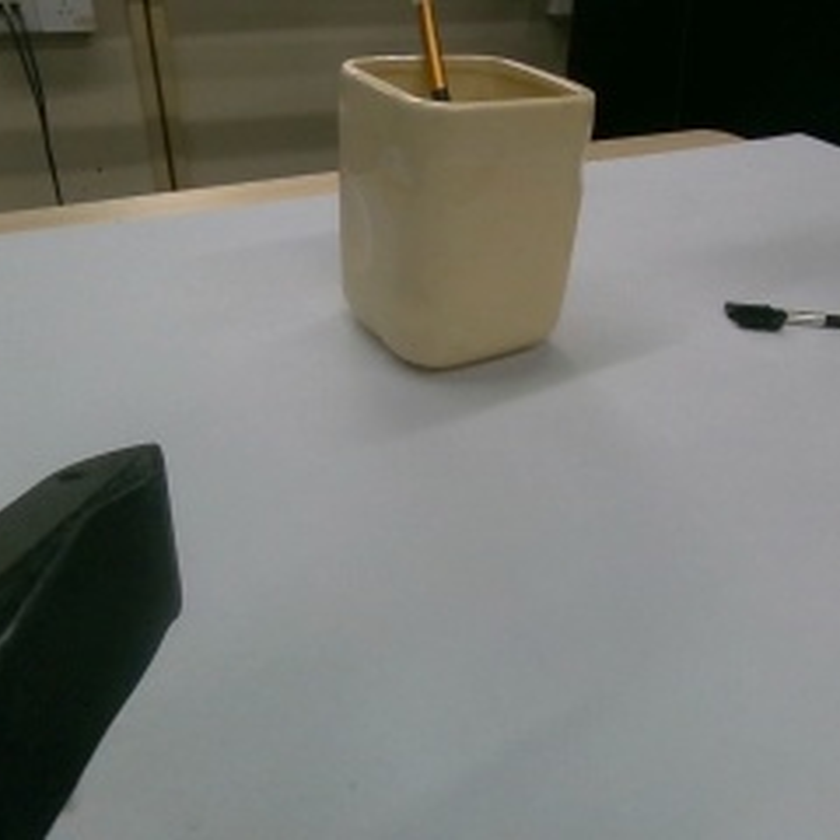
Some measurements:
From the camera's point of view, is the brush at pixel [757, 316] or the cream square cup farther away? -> That's the brush.
